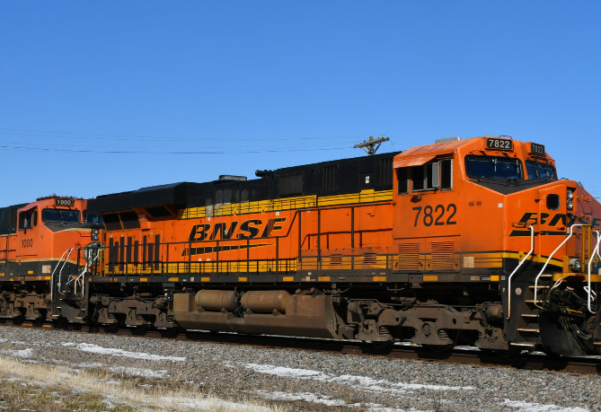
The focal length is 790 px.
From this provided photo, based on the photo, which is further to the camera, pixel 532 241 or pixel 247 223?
pixel 247 223

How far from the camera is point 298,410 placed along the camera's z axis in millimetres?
8900

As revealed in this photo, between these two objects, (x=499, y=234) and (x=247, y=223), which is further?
(x=247, y=223)

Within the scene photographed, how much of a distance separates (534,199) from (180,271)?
947cm

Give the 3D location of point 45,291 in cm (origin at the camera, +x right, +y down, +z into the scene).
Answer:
(-775, 261, 2447)

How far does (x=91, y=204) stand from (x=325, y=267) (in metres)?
9.91

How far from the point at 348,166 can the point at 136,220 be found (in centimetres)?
770

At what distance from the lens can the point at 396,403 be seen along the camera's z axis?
9.42m

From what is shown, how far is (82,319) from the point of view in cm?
2211

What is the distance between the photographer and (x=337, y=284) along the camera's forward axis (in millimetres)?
15372

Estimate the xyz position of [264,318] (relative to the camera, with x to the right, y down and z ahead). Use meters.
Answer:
(-0.76, 2.38, 16.73)

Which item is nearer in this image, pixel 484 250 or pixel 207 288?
pixel 484 250

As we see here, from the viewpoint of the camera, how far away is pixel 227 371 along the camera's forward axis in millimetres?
12422

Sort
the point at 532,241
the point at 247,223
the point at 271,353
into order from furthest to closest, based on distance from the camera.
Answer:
the point at 247,223 → the point at 271,353 → the point at 532,241

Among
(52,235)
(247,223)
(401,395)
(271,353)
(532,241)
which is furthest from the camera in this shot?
(52,235)

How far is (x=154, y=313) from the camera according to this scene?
784 inches

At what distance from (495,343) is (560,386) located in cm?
256

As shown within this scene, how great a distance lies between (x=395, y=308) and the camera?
47.2ft

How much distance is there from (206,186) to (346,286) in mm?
5385

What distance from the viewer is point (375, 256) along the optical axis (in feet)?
47.9

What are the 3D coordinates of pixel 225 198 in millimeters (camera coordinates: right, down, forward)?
(-1747, -163, 18504)

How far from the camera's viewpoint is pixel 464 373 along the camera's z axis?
37.6 ft

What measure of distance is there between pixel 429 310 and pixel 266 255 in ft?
15.3
